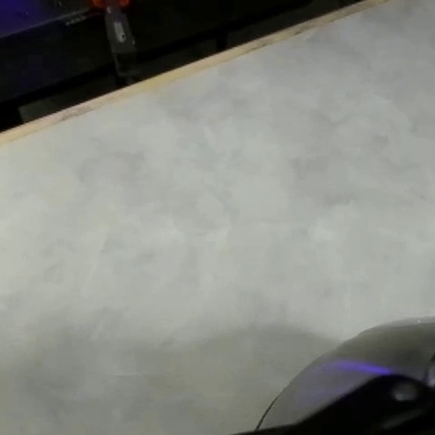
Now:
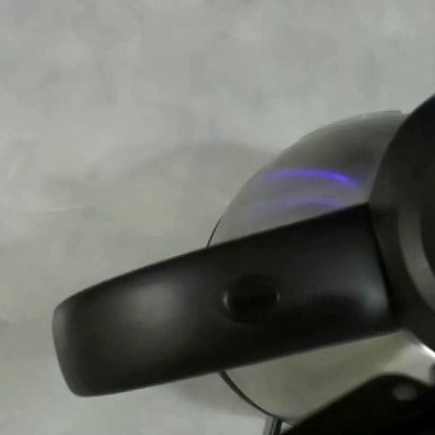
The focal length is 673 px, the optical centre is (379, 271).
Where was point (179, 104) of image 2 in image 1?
[254, 288]
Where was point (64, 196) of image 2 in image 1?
[136, 363]
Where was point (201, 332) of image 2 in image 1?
out of view
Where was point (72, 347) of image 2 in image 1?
out of view
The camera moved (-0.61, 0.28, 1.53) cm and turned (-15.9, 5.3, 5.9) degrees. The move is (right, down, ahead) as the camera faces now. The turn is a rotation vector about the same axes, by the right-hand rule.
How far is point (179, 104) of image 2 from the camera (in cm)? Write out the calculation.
In image 1: (254, 288)
Lens distortion: small
Corrected for the turn = (254, 288) rotated by (15.9, -5.3, -5.9) degrees = (176, 113)
Shift in y = 113 − 104 = 9 px, too small to triangulate
Depth by eye ≈ 43.0 cm
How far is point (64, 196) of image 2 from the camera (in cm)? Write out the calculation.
In image 1: (136, 363)
Lens distortion: small
Corrected for the turn = (136, 363) rotated by (15.9, -5.3, -5.9) degrees = (66, 204)
Shift in y = 204 − 196 = 8 px, too small to triangulate
Depth by eye ≈ 40.1 cm
